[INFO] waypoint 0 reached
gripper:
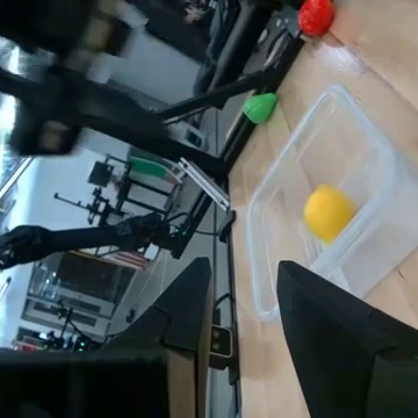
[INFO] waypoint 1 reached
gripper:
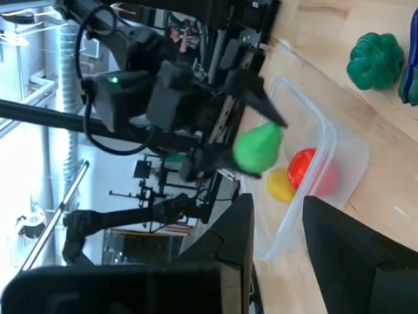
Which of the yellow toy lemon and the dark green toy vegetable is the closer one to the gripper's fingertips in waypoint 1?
The dark green toy vegetable.
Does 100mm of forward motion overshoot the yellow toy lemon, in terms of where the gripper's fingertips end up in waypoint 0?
No.
